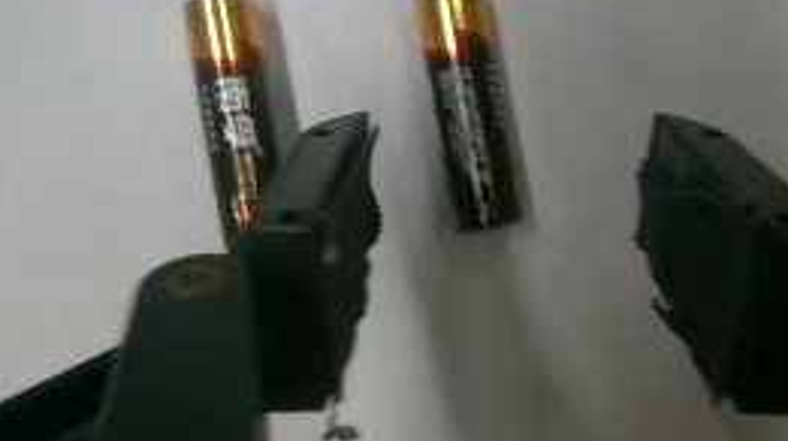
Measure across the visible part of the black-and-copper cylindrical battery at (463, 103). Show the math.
True span ≈ 1.3 cm
Opposite edges: (437, 109), (499, 97)
Span in the image = √((499 − 437)² + (109 − 97)²) = 63 px
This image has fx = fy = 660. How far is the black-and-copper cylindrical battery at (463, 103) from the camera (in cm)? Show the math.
Distance = focal length × true span / span in the image = 660 × 1.3 / 63 = 13.6 cm
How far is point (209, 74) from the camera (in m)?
0.13
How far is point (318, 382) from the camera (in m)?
0.07
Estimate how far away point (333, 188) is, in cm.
8.0
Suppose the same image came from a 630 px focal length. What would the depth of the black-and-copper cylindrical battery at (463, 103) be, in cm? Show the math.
Distance = focal length × true span / span in the image = 630 × 1.3 / 63 = 13.0 cm
